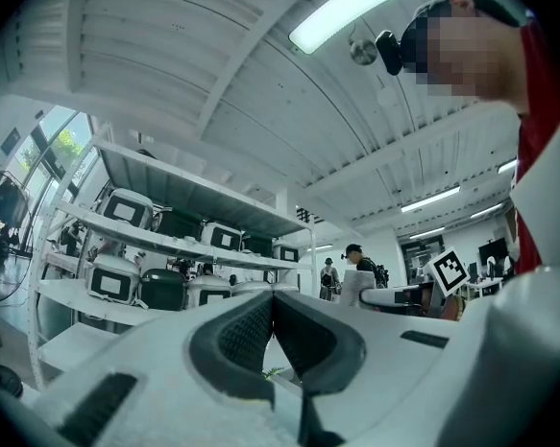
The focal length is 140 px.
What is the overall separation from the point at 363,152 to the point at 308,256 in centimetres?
402.5

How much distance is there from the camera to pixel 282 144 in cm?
183.1

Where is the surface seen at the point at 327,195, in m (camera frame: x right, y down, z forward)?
(0.995, -0.594, 2.958)

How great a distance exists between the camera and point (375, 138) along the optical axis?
159.8 cm

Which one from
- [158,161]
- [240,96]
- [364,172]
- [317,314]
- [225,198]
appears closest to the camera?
[317,314]

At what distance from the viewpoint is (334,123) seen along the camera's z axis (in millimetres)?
1485

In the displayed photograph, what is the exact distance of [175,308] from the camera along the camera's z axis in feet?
2.342

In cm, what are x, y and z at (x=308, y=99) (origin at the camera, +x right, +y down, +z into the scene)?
(32.3, -131.6, 123.5)

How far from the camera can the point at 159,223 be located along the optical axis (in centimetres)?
69.4

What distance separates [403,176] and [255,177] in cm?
271.2

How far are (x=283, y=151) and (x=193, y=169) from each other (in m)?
1.807

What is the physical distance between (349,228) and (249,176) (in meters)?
3.258

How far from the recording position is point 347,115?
4.478 feet

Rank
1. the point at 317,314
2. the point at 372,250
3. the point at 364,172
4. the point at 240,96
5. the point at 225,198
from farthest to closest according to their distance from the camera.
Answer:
the point at 372,250 → the point at 364,172 → the point at 240,96 → the point at 225,198 → the point at 317,314

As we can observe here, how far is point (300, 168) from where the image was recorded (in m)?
2.273

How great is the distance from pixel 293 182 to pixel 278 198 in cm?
49.0

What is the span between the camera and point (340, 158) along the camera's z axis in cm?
202.5

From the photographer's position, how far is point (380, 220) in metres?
3.481

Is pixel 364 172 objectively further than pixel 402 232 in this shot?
No

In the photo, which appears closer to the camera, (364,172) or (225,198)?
(225,198)

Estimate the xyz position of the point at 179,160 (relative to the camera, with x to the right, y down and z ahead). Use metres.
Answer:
(-1.867, -1.172, 2.206)

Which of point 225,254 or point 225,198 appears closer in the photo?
point 225,254

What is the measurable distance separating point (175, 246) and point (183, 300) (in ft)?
1.367
